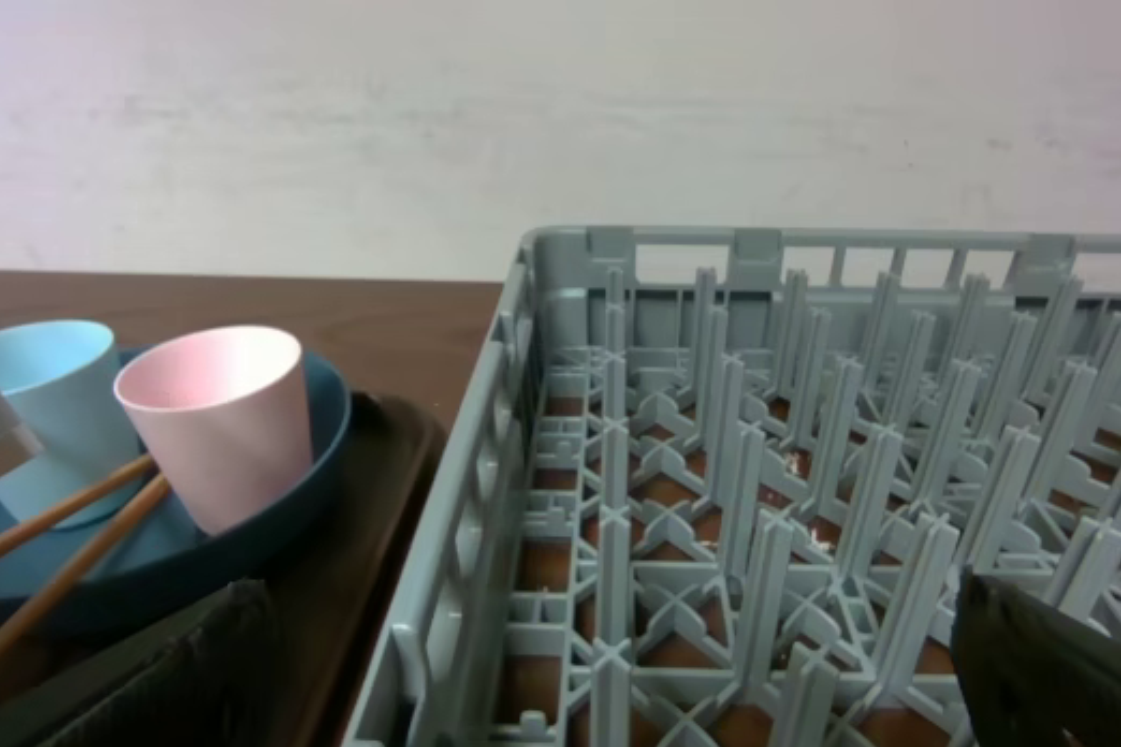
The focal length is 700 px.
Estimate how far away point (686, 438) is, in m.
0.39
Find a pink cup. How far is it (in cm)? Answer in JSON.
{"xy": [235, 464], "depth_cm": 30.0}
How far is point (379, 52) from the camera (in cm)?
52.6
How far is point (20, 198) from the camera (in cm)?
60.1
